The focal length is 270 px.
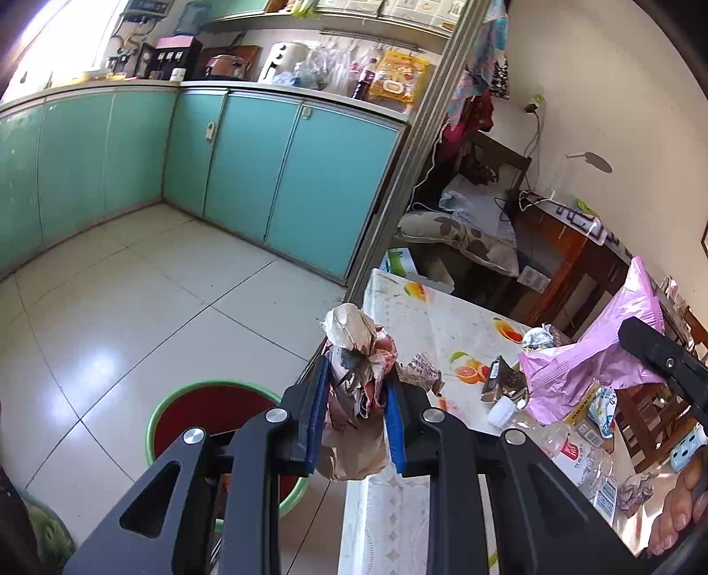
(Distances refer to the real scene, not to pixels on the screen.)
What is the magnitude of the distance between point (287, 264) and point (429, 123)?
84.6 cm

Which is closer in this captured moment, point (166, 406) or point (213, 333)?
point (166, 406)

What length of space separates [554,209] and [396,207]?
0.566 m

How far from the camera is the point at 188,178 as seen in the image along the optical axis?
1.166 metres

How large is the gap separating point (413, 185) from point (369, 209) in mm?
316

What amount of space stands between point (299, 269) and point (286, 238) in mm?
153

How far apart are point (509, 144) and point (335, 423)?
1.575 m

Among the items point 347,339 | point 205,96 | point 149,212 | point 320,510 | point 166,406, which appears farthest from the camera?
point 149,212

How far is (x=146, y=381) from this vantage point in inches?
20.94

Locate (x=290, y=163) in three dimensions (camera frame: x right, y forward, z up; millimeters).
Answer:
(-267, 1006, 554)

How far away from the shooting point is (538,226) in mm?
869

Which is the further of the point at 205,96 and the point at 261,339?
the point at 205,96

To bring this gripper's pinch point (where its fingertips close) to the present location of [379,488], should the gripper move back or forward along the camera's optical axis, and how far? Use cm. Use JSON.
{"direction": "forward", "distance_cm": 3.3}

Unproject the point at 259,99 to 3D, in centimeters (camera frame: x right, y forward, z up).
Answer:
(-41.2, 88.8, 85.6)

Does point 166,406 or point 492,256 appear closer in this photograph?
point 166,406

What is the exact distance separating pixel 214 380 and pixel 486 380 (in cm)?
40.4

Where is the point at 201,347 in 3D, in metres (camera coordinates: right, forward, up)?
(-0.449, 0.700, -0.145)

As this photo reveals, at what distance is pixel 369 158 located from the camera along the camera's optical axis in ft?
3.007

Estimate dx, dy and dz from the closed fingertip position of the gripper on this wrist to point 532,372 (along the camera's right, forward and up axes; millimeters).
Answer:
(154, 64, -30)

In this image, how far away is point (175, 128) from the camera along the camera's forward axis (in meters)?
1.039

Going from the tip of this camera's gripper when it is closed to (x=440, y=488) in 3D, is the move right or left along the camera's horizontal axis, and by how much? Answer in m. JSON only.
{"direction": "right", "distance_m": 0.020}

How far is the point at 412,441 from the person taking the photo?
7.1 centimetres

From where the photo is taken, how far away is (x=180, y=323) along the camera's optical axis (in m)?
0.732

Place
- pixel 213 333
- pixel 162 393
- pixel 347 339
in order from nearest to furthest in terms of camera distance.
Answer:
pixel 347 339 → pixel 162 393 → pixel 213 333

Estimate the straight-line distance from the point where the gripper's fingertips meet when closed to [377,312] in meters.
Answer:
0.216

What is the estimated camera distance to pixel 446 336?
1.152ft

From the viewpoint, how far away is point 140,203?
1148 mm
